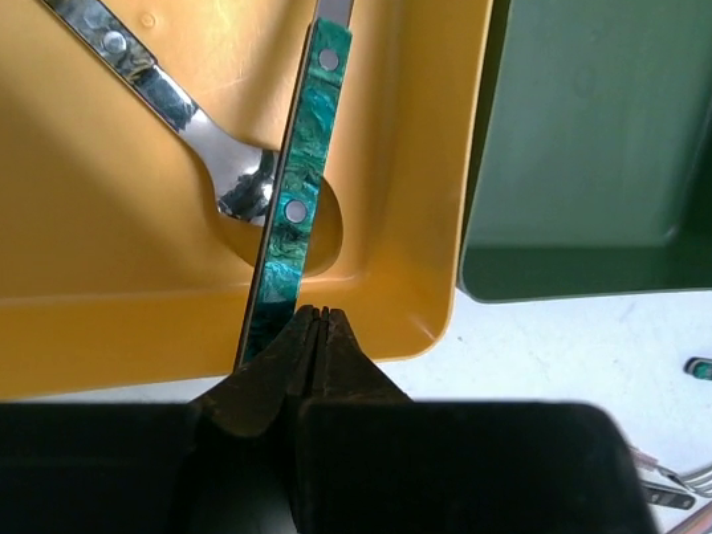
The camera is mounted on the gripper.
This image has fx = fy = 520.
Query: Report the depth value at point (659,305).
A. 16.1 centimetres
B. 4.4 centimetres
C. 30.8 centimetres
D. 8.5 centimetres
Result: C
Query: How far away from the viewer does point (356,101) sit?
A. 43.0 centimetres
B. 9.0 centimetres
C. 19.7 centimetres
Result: C
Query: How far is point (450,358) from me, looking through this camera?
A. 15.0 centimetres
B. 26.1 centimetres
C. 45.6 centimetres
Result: B
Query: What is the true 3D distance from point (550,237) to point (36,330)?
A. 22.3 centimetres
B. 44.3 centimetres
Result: A
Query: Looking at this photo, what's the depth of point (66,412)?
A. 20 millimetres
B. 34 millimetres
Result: B
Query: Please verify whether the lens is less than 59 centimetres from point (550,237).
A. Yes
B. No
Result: A
